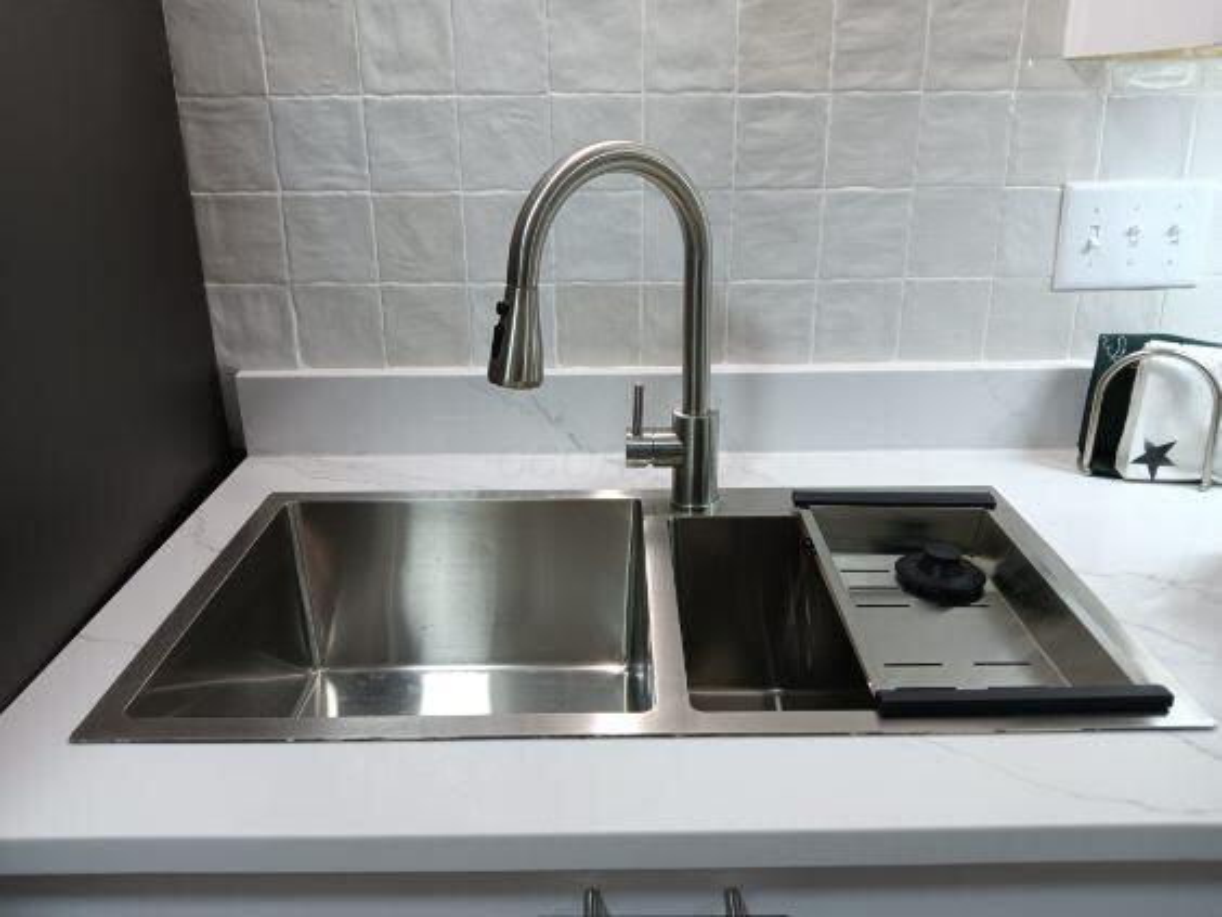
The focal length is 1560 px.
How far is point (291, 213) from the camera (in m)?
1.571
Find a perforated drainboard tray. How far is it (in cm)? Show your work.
Location: (937, 634)
Edges: (852, 605), (1067, 679)
Size in the image = sqrt((1067 - 852)**2 + (679 - 605)**2) = 227 px
Real size ~ 19.4 cm
Depth = focal length * real size / size in the image = 1560 * 19.4 / 227 = 133.3 cm
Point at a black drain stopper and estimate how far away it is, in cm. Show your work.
Location: (941, 575)
Edges: (895, 564), (982, 586)
Size in the image = sqrt((982 - 895)**2 + (586 - 564)**2) = 90 px
Real size ~ 8.1 cm
Depth = focal length * real size / size in the image = 1560 * 8.1 / 90 = 140.4 cm
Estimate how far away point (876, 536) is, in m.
1.518
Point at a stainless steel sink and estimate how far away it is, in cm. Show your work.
Location: (560, 621)
Edges: (144, 647), (1106, 621)
Size in the image = sqrt((1106 - 144)**2 + (647 - 621)**2) = 962 px
Real size ~ 92.7 cm
Depth = focal length * real size / size in the image = 1560 * 92.7 / 962 = 150.3 cm
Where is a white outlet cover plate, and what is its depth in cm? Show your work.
Location: (1132, 235)
Edges: (1058, 250), (1210, 217)
Size in the image = sqrt((1210 - 1058)**2 + (250 - 217)**2) = 156 px
Real size ~ 15.6 cm
Depth = focal length * real size / size in the image = 1560 * 15.6 / 156 = 156.0 cm
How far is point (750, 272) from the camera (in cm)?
159.6
